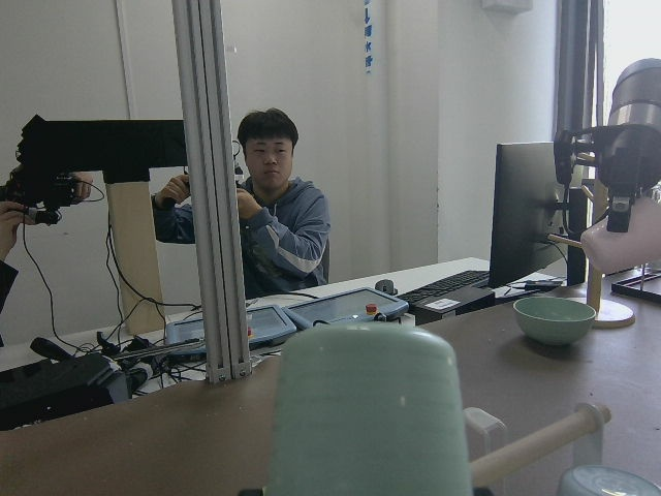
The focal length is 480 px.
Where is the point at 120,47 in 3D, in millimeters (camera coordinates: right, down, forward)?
(-983, -951, 2238)

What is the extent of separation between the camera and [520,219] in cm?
109.0

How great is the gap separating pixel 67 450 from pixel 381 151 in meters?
2.302

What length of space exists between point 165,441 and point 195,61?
49.8cm

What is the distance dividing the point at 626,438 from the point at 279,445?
0.583 meters

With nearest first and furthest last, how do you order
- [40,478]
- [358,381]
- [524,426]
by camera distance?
[358,381] < [40,478] < [524,426]

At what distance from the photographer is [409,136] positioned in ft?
8.279

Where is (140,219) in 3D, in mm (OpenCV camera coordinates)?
(-479, -79, 1211)

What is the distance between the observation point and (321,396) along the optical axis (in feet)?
0.440

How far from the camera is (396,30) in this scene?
2.461 m

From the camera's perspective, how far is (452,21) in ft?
7.614

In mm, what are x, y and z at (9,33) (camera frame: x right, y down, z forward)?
(-1369, -926, 2032)

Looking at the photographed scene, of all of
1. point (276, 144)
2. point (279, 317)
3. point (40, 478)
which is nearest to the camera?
point (40, 478)

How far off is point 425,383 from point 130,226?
1194mm

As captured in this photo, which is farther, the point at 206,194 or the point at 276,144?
the point at 276,144

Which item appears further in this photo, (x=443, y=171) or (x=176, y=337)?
(x=443, y=171)

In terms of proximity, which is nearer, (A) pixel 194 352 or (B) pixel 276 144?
(A) pixel 194 352

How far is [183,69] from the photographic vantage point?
0.649m

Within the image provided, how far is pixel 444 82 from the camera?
236.3 cm

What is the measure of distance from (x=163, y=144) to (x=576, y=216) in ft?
3.359

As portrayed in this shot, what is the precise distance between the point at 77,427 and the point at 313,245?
38.40 inches

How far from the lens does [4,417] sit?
0.658m

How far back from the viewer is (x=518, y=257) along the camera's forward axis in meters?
1.114
